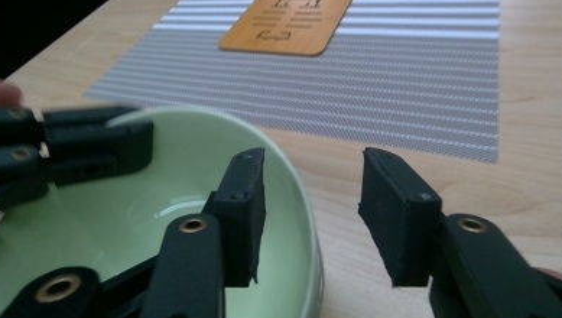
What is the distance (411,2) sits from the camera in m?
0.362

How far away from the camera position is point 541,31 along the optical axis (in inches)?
11.27

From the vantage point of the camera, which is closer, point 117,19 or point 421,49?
point 421,49

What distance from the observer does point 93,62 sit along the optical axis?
0.442 m

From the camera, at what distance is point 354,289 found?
18.9 centimetres

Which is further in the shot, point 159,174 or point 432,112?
point 432,112

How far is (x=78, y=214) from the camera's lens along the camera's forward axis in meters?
0.141

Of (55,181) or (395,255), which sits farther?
(55,181)

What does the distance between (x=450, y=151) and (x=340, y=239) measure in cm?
10.8

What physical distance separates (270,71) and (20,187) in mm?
272

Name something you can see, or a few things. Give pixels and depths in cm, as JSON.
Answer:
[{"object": "bowl", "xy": [127, 220], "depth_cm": 16.0}]

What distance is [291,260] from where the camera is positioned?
0.135 m

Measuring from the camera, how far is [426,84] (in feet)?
0.908

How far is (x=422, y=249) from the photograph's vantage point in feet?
0.249

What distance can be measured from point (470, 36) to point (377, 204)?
29.8cm

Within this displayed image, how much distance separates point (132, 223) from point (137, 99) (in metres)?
0.243

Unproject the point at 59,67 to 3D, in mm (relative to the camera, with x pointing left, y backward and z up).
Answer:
(320, -456, 133)

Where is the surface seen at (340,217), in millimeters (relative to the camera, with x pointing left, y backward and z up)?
(-42, -219, -41)
